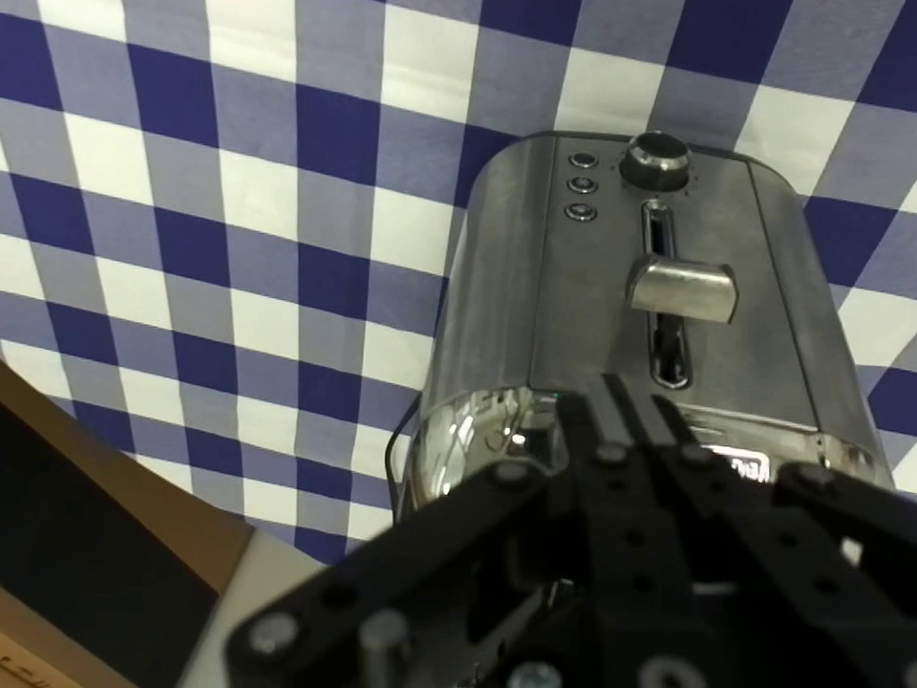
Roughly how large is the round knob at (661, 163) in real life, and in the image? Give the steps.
Physical size ≈ 2.5 cm
Edge pixels: (624, 151), (688, 172)
Size in pixels = sqrt((688 - 624)^2 + (172 - 151)^2) = 67 px
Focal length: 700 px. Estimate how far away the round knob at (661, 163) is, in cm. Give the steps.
Depth = focal length * physical size / size in pixels = 700 * 2.5 / 67 = 26.1 cm
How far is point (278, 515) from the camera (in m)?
0.535
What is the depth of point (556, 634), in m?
0.090
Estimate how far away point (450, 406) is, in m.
0.215
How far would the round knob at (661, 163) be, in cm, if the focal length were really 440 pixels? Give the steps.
Depth = focal length * physical size / size in pixels = 440 * 2.5 / 67 = 16.4 cm
